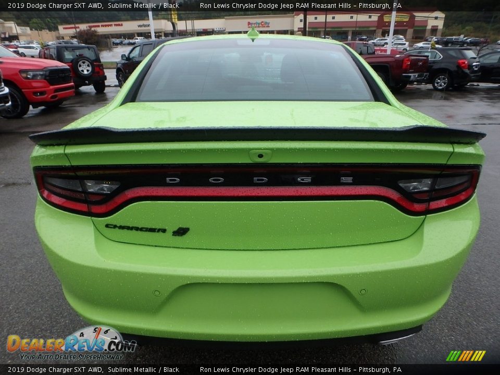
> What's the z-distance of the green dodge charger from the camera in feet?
5.3 feet.
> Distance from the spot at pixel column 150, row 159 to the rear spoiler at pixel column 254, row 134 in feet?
1.4 feet.
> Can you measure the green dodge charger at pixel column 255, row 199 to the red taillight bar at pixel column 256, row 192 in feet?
0.1 feet.
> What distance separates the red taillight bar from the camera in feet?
5.3 feet.
